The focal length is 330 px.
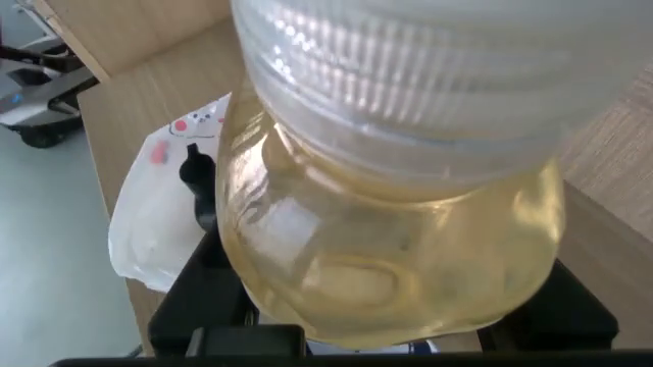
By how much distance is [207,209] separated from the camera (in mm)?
306

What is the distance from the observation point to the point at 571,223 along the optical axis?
0.338 m

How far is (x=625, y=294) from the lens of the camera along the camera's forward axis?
0.292 metres

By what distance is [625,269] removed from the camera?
0.976 ft

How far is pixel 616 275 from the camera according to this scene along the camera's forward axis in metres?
0.298

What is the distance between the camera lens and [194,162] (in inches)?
11.74
